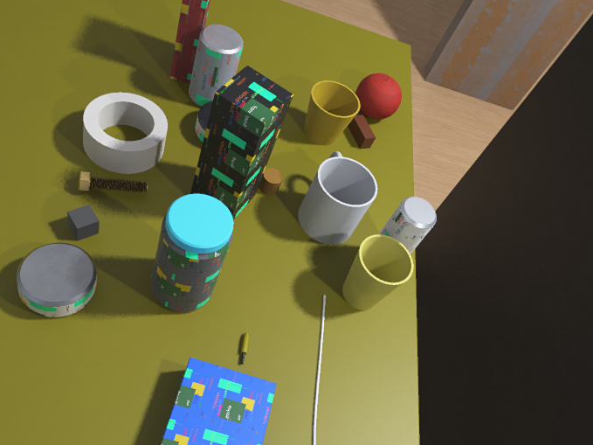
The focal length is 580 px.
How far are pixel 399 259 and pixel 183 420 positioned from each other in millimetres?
346

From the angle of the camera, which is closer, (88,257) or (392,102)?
(88,257)

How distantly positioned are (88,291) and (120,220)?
0.132 metres

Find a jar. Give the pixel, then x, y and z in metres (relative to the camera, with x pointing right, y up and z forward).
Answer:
(190, 252), at (-0.113, -0.032, 0.628)

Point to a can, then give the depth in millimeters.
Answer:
[57,280], 673 millimeters

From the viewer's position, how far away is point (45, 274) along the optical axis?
2.211 ft

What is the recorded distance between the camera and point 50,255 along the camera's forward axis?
0.688m

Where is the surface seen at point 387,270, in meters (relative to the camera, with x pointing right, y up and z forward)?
(0.127, -0.067, 0.809)

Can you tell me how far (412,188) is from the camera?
0.985m

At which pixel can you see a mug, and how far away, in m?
(331, 212), 0.806 m

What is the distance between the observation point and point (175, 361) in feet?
2.278

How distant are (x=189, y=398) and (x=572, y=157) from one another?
845mm

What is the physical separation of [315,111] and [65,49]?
1.346 ft

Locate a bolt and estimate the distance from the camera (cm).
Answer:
(108, 184), 79.0 cm

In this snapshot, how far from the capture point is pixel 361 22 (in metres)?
2.567

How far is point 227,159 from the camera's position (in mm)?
742

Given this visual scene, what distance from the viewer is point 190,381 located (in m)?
0.646

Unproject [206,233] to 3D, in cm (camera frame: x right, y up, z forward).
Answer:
(-9.7, -1.2, 62.9)

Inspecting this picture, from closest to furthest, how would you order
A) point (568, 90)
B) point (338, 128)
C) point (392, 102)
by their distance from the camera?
point (338, 128)
point (392, 102)
point (568, 90)

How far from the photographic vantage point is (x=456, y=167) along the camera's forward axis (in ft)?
7.165

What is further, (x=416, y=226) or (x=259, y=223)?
(x=259, y=223)
